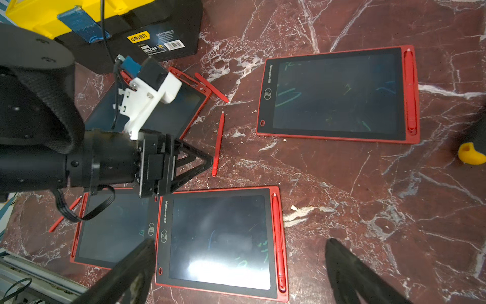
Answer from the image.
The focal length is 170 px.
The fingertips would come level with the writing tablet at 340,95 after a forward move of 8.5 inches.
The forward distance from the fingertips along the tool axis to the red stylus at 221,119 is 10.1 inches.
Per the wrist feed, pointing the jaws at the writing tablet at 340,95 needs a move up.
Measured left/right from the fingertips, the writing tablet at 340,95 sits 6.2 inches right.
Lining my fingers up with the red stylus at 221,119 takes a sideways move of 1.4 inches left.
